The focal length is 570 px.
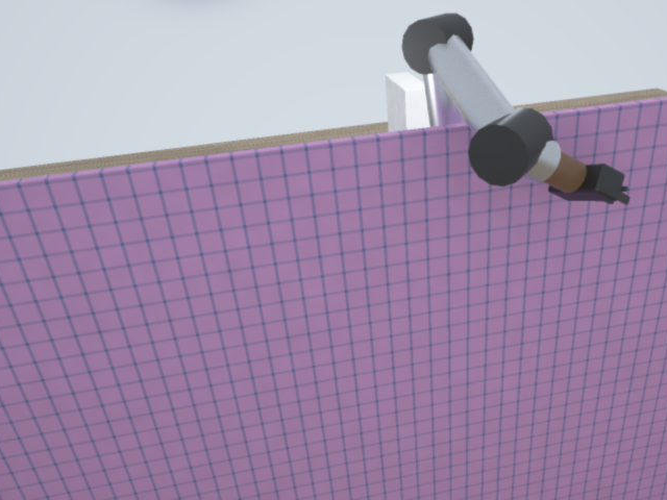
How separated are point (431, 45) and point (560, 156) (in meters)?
0.330

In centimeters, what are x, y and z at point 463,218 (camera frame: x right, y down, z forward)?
(24.8, -6.1, 107.6)

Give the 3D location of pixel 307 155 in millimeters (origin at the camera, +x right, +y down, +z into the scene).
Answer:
(-43, -161, 981)

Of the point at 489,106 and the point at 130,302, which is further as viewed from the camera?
the point at 130,302

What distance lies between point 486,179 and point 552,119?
23.7cm

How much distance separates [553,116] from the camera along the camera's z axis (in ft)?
3.313

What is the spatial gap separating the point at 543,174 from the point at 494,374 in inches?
21.58

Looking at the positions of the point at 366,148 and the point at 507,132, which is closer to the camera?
the point at 507,132

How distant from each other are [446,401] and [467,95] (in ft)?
2.261

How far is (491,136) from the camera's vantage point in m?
0.852

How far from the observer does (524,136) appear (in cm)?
83.1

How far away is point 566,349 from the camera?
1262 mm

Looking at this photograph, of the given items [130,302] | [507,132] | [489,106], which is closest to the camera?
[507,132]

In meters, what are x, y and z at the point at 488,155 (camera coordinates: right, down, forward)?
(0.239, -0.146, 0.868)

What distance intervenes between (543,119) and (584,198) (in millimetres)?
171

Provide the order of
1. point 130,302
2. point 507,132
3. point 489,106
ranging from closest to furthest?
1. point 507,132
2. point 489,106
3. point 130,302

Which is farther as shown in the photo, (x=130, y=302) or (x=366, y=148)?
(x=130, y=302)

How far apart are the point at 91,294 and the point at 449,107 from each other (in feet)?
2.447

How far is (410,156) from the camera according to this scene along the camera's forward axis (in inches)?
39.64

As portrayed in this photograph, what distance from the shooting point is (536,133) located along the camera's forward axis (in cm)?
85.5

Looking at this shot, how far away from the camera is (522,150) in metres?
0.829

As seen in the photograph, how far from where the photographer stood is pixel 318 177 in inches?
39.40

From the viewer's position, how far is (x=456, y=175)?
1035 mm
